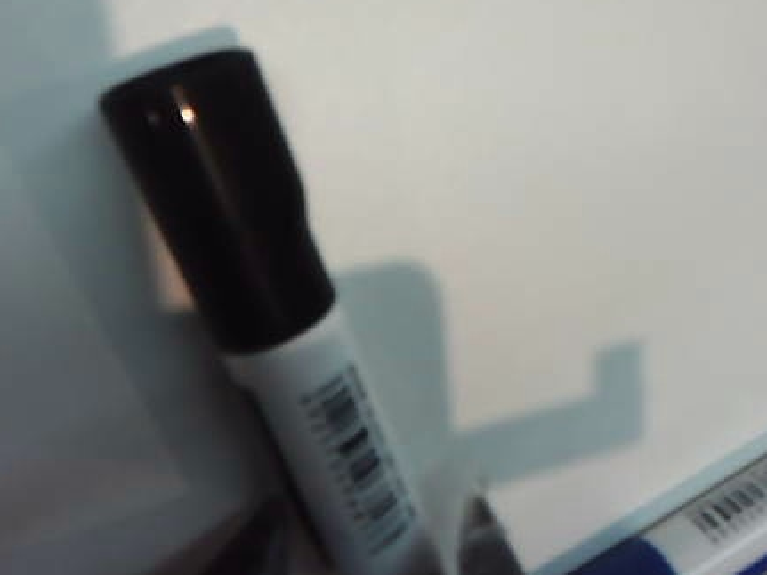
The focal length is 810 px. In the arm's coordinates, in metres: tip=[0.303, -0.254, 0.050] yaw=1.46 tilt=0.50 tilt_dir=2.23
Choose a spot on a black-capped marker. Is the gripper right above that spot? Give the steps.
Black-capped marker: at (196, 127)
Spot straight below the gripper: (371, 519)
Error right in the image ≈ -0.018 m
Error up in the image ≈ 0.047 m
Image right, in the arm's axes = (cos(yaw), sin(yaw)) = (cos(1.46), sin(1.46)) = (0.111, 0.994)
Image up, in the arm's axes = (-sin(yaw), cos(yaw)) = (-0.994, 0.111)
Move = error right · image right + error up · image up = -0.018 · (0.111, 0.994) + 0.047 · (-0.994, 0.111) = (-0.049, -0.013) m
Target = tip + move = (0.303, -0.254) + (-0.049, -0.013) = (0.254, -0.267) m
Length of the move = √((-0.049)² + (-0.013)²) = 0.051 m
Lined up (within 0.02 m)? 0.051 ≥ 0.02, so no
